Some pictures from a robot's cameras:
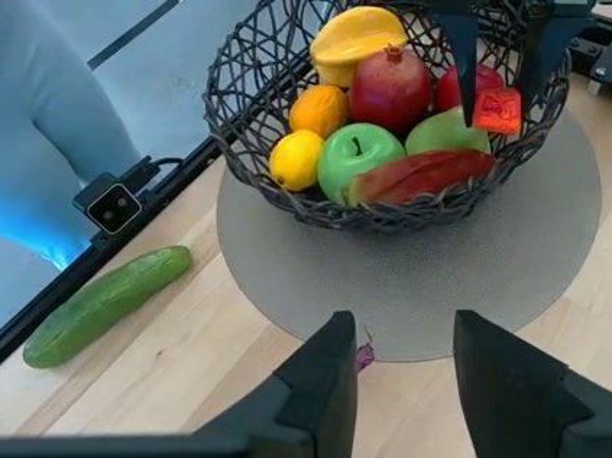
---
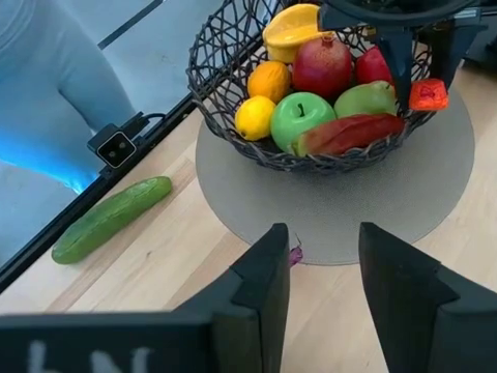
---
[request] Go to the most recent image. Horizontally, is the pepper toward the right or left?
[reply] Right.
